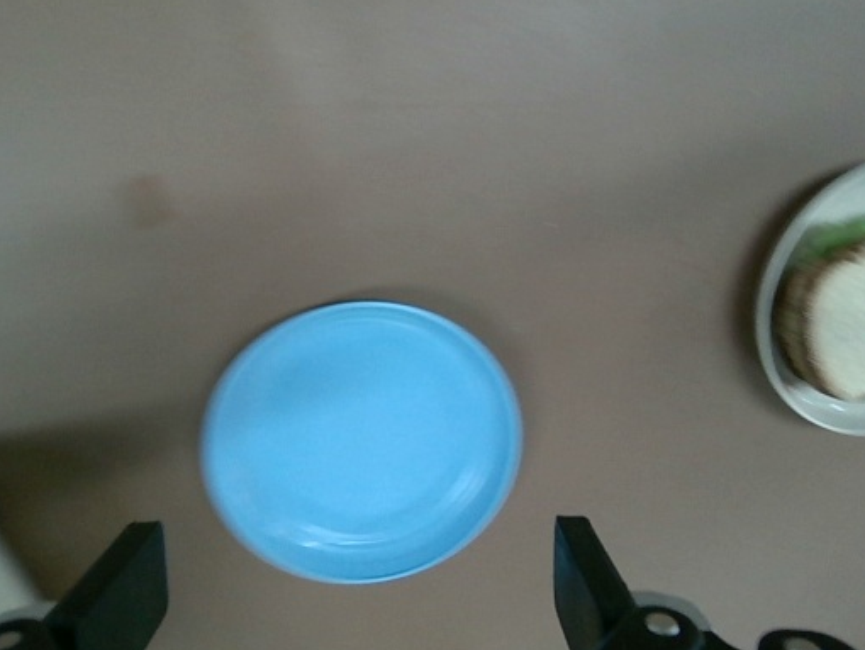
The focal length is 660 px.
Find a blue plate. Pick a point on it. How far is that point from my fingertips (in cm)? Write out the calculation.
Where the fingertips would meet: at (364, 534), depth: about 16.4 cm
Blue plate: at (360, 452), depth: about 43.5 cm
Forward = object depth - fingertip depth = 43.5 - 16.4 = 27.1 cm
Right of the fingertips: about -2.0 cm
Down from the fingertips: about 4.8 cm
Total distance = sqrt(forward^2 + right^2 + down^2) = sqrt(27.1^2 + (-2.0)^2 + 4.8^2) = 27.6 cm
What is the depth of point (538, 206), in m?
0.417
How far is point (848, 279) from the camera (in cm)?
43.4
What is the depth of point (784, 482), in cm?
49.5
